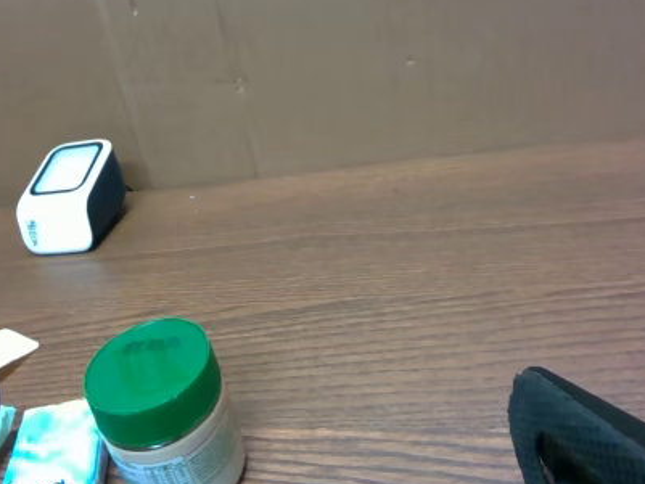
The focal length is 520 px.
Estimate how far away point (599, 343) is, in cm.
31.8
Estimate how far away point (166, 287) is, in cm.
47.5
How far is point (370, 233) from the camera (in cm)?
48.5
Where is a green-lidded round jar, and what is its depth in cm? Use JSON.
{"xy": [155, 381], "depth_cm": 24.9}
